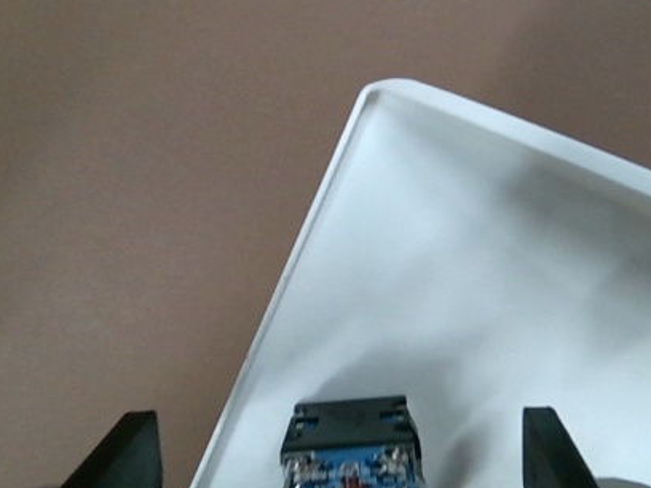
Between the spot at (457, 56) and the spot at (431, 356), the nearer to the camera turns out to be the spot at (431, 356).
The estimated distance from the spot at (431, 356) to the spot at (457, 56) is 158 mm.
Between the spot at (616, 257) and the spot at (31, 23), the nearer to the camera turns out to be the spot at (616, 257).
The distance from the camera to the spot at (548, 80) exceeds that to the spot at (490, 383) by 79 mm.
